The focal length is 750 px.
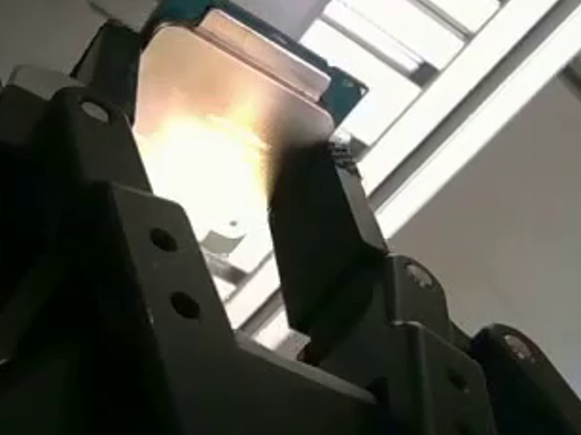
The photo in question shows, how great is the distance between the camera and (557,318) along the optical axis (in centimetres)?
163.2

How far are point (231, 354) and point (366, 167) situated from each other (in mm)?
235

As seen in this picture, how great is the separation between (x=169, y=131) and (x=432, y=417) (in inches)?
3.04

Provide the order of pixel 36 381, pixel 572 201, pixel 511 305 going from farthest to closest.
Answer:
pixel 511 305
pixel 572 201
pixel 36 381

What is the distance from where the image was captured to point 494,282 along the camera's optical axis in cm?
154.7

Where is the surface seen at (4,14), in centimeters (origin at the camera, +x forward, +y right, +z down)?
(24.1, -9.7, -6.9)

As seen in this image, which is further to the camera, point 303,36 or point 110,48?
point 303,36

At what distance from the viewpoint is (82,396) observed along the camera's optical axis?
7.3 centimetres

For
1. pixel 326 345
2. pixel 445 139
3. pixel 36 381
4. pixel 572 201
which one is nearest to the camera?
pixel 36 381

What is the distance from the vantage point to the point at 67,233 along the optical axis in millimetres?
88

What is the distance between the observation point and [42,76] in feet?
0.375

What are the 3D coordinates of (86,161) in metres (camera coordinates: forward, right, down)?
(0.093, -0.026, -0.007)

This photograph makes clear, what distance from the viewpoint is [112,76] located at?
121 millimetres

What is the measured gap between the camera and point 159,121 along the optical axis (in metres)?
0.139

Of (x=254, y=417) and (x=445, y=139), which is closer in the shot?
(x=254, y=417)

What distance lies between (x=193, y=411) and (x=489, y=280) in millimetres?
1530

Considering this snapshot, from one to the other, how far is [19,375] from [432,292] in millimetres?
68

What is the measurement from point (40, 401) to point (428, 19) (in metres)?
0.231

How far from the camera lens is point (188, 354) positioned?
0.072 metres

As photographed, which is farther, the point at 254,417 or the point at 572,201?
the point at 572,201

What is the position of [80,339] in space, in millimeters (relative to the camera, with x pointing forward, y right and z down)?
(79, -22, 13)

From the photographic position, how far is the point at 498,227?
146.0 centimetres
